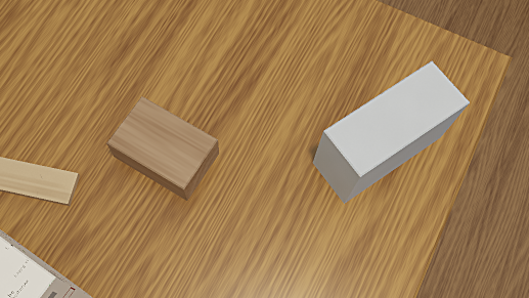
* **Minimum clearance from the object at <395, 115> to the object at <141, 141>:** 6 cm
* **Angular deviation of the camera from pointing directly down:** 22 degrees
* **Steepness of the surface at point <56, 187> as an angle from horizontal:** 0 degrees
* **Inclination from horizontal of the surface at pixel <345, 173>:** 90 degrees
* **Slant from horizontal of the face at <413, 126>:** 0 degrees
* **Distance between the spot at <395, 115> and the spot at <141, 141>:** 15 cm
